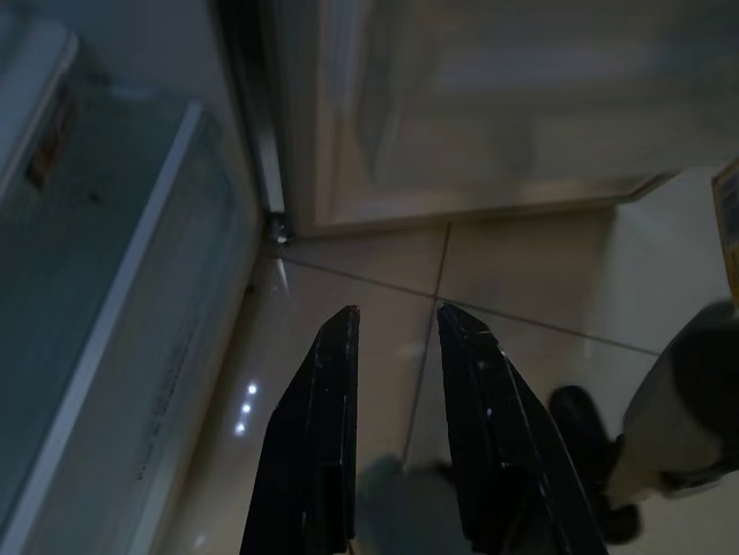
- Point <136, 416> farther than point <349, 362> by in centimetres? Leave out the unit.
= 30.2
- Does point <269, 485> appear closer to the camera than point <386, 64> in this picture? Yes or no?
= Yes.
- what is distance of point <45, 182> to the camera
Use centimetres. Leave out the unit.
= 33.6
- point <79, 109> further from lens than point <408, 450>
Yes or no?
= No.
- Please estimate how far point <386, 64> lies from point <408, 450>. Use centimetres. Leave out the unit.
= 45.7
